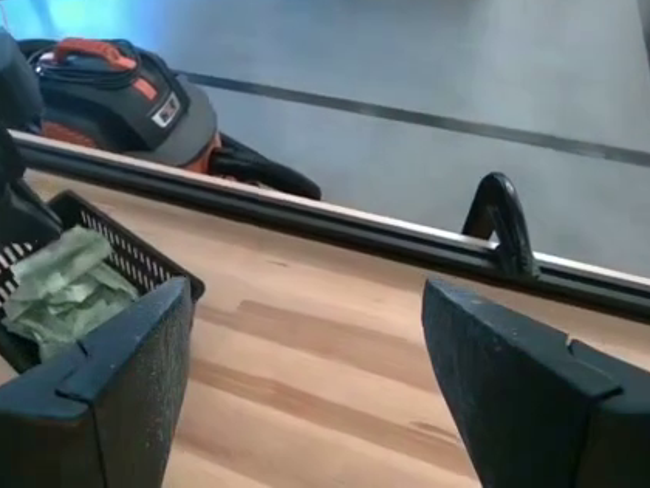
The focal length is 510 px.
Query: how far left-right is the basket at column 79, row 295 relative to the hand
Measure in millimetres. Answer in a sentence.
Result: Seen from the wrist camera, the basket at column 79, row 295 is offset from the fingertips by 145 millimetres to the left.
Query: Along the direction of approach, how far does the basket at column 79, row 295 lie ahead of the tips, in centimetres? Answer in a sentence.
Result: Ignoring sideways offset, the basket at column 79, row 295 is ahead of the fingertips along the gripper's pointing direction by 21.7 centimetres.
